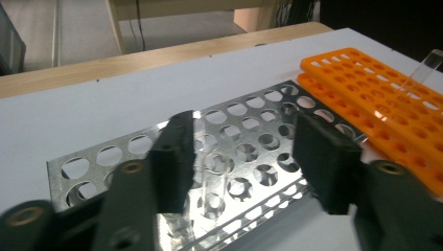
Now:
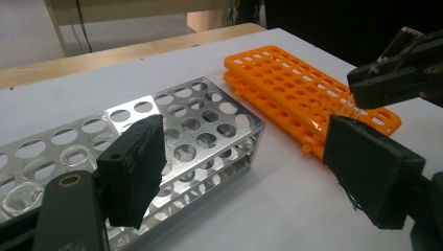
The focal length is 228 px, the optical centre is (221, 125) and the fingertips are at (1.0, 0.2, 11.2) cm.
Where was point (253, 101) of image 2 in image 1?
[332, 108]
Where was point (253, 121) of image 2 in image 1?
[354, 133]
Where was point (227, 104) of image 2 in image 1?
[323, 111]
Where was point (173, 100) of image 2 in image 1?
[266, 104]
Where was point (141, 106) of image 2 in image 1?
[234, 107]
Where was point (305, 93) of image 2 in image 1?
[398, 104]
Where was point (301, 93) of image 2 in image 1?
[393, 103]
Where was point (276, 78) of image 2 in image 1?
[360, 85]
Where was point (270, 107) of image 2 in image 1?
[352, 115]
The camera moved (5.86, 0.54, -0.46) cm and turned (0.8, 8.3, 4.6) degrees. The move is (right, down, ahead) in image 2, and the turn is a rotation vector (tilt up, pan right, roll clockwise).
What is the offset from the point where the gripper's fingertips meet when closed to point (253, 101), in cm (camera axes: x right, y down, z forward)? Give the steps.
Match in image 1: (332, 108)
Lens distortion: small
Without the rotation = (332, 108) rotated by (-0.8, -8.3, -4.6) degrees = (292, 105)
Shift in x = 292 − 253 = 39 px
Pixels from centre = 292 − 221 = 71 px
Depth = (focal length × move right − pixels from centre × move ahead) / shift = (228 × 5.86 − 71 × (-0.46)) / 39 = (1336.08 − (-32.66)) / 39 = 1368.74 / 39 = 35.1 cm
Right of the camera = (x − centre x) × depth / focal length = (253 − 221) × 35.1 / 228 = 4.9 cm
Down from the camera = (y − centre y) × depth / focal length = (101 − 125) × 35.1 / 228 = -3.7 cm
Offset = (right, down, depth) − fingertips = (4.9, -3.7, 35.1) − (1.0, 0.2, 11.2) = (3.9, -3.9, 23.9) cm
Is that point where the fingertips would close? no
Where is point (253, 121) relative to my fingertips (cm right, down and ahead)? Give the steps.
Match in image 1: (354, 133)
Lens distortion: small
Without the rotation = (354, 133) rotated by (-0.8, -8.3, -4.6) degrees = (313, 127)
Shift in x = 313 − 253 = 60 px
Pixels from centre = 313 − 221 = 92 px
Depth = (focal length × move right − pixels from centre × move ahead) / shift = (228 × 5.86 − 92 × (-0.46)) / 60 = (1336.08 − (-42.32)) / 60 = 1378.4 / 60 = 23.0 cm
Right of the camera = (x − centre x) × depth / focal length = (253 − 221) × 23.0 / 228 = 3.2 cm
Down from the camera = (y − centre y) × depth / focal length = (121 − 125) × 23.0 / 228 = -0.4 cm
Offset = (right, down, depth) − fingertips = (3.2, -0.4, 23.0) − (1.0, 0.2, 11.2) = (2.2, -0.6, 11.8) cm
Is that point where the fingertips would close? no
